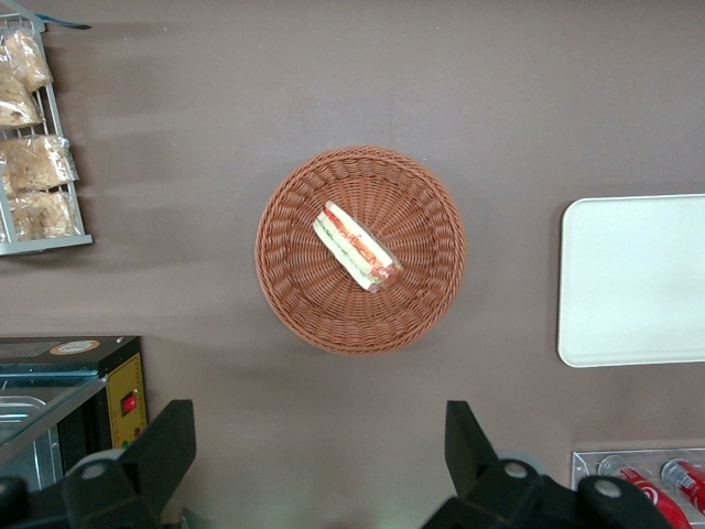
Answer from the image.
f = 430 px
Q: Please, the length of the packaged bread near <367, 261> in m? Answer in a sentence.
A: A ruler laid along the packaged bread near <367, 261> would read about 0.13 m.
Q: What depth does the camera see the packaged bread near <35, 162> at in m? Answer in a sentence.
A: The depth at the packaged bread near <35, 162> is 0.54 m.
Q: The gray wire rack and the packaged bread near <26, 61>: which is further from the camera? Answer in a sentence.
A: Given the gray wire rack and the packaged bread near <26, 61>, the farther one from the lens is the packaged bread.
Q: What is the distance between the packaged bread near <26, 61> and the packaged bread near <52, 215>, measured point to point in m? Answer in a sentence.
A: A straight line from the packaged bread near <26, 61> to the packaged bread near <52, 215> would be 0.19 m long.
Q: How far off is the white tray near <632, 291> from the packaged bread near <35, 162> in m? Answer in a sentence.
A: A string stretched from the packaged bread near <35, 162> to the white tray near <632, 291> would measure 0.85 m.
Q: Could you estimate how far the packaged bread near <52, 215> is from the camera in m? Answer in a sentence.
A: From the lens, the packaged bread near <52, 215> is about 0.56 m away.
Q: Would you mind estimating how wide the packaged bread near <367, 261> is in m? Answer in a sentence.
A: A gripper closing on the packaged bread near <367, 261> needs an opening of about 0.05 m.
